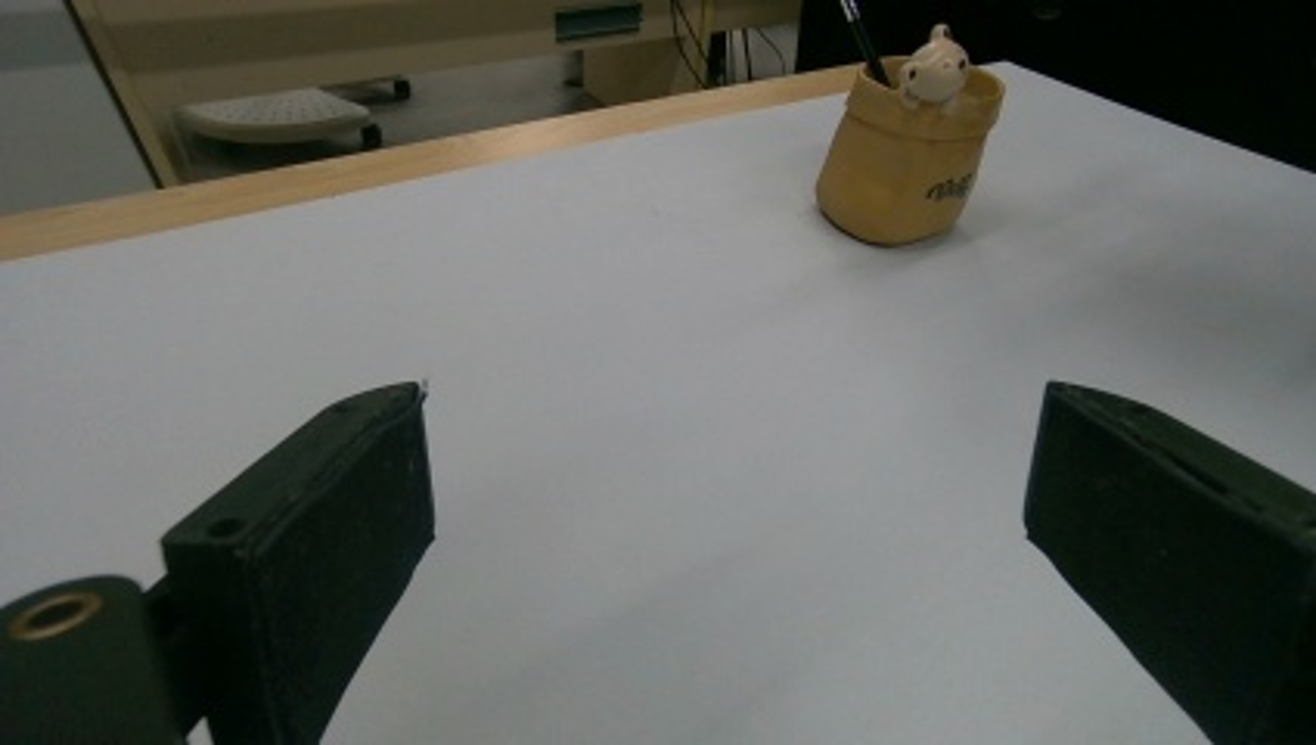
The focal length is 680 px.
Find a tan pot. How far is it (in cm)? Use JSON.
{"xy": [898, 178], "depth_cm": 33.6}
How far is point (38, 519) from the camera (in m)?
0.210
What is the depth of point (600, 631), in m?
0.193
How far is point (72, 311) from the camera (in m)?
0.286
